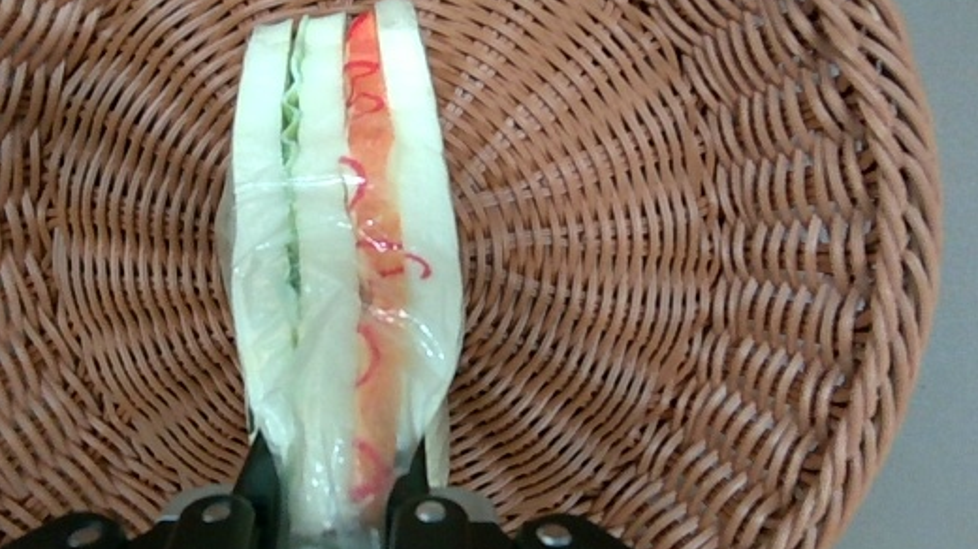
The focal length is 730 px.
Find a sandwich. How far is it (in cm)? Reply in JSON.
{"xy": [345, 250], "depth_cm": 15.5}
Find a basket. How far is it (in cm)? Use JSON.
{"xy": [696, 138], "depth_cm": 22.3}
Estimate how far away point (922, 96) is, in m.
0.17
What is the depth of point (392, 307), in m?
0.15
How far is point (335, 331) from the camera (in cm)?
14.8
